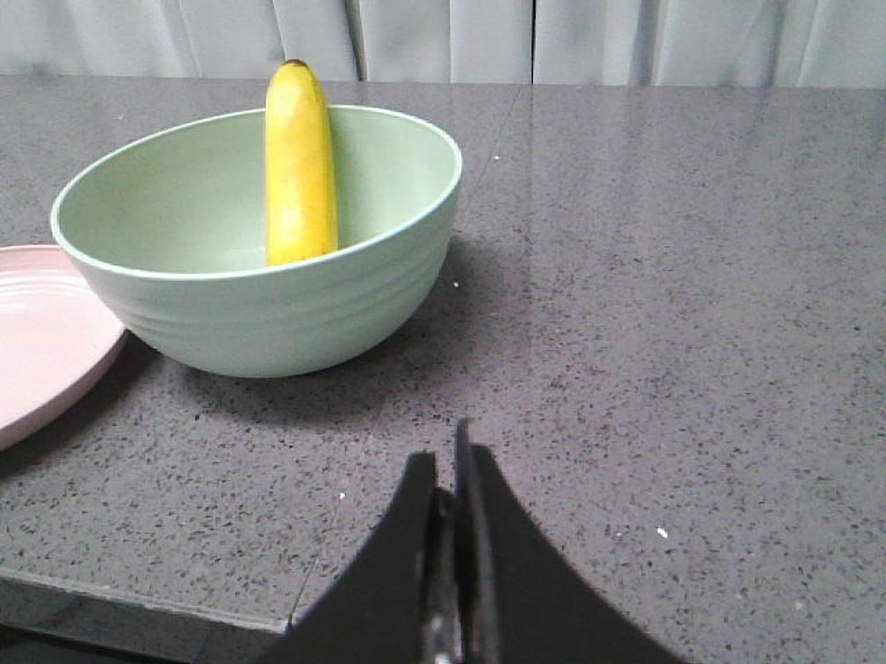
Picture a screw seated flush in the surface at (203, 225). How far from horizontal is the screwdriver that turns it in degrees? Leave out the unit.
27
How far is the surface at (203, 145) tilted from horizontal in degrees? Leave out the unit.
79
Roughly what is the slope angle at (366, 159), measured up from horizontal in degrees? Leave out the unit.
75
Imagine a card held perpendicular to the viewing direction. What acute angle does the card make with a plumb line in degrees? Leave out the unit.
37
